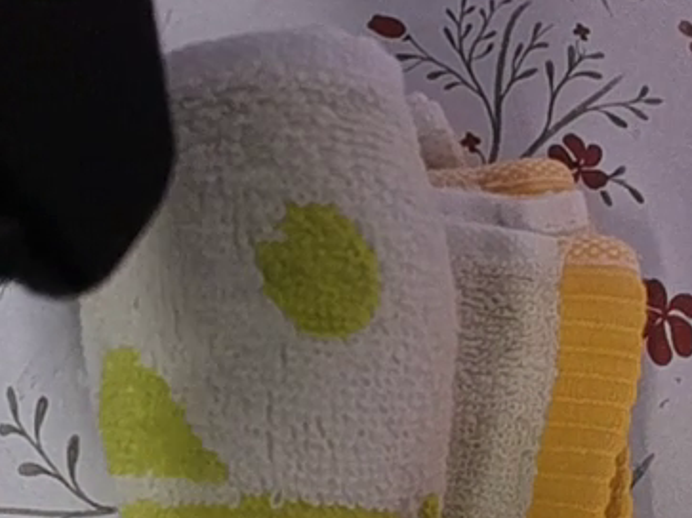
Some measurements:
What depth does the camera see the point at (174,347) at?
0.072 m
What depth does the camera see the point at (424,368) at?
0.073 m
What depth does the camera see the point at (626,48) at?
0.133 m
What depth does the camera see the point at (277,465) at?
0.067 m
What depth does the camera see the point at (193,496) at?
0.068 m
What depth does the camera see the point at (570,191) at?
0.117 m
